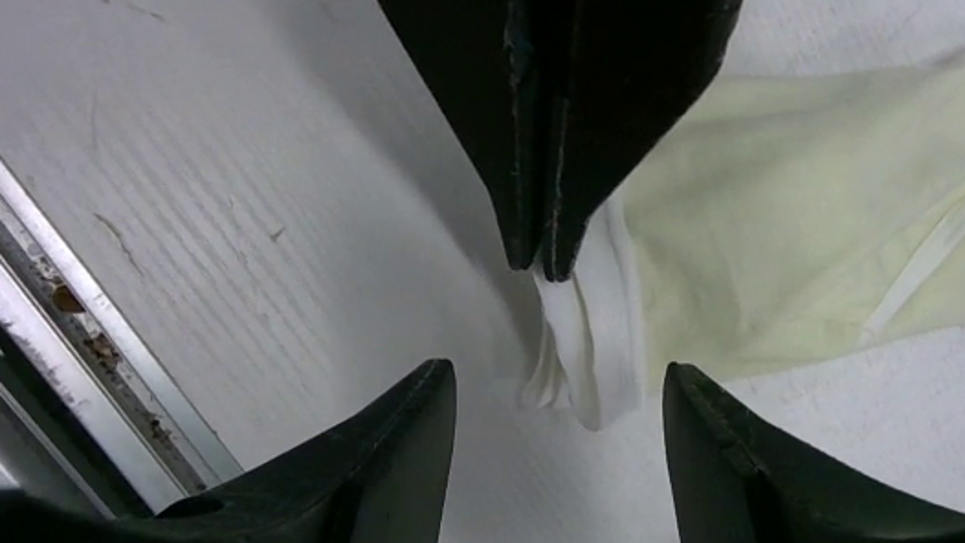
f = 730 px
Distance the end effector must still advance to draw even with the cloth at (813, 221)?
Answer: 2.1 inches
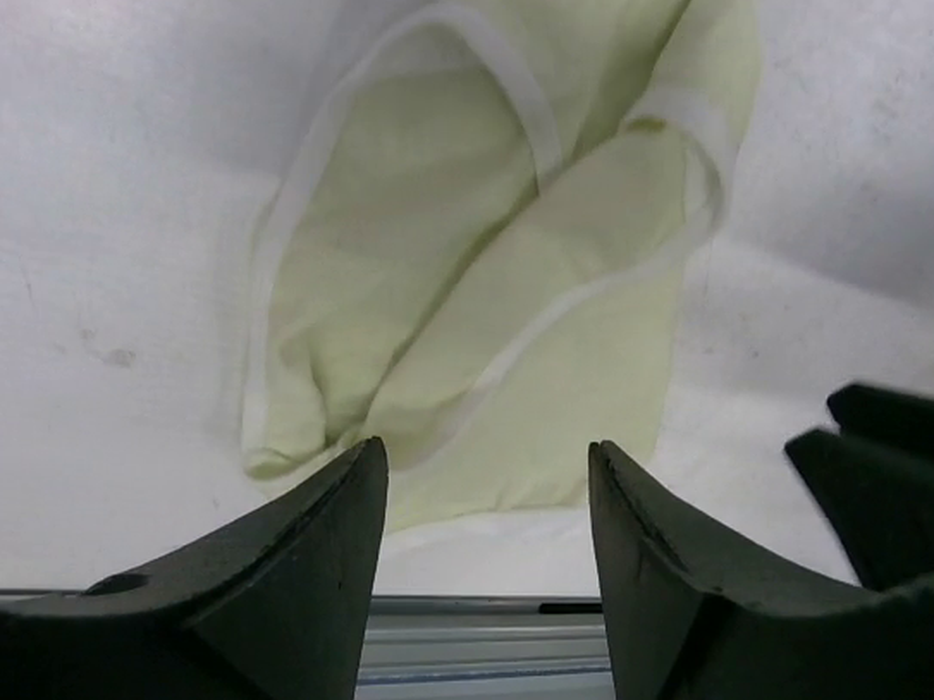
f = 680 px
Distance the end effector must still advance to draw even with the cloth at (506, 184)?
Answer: 3.4 inches
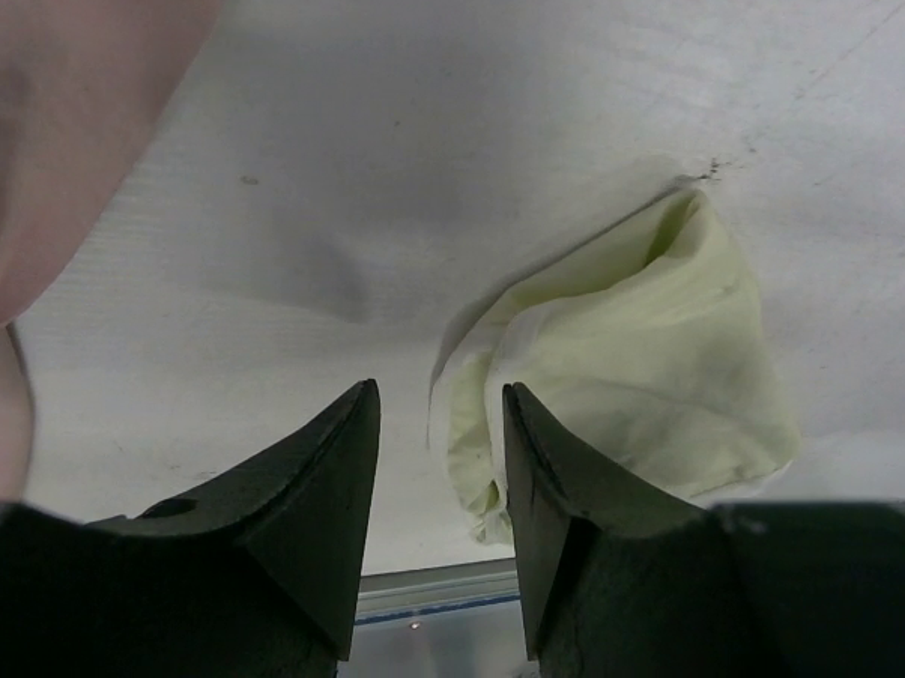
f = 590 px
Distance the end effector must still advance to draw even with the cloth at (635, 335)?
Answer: 1.2 inches
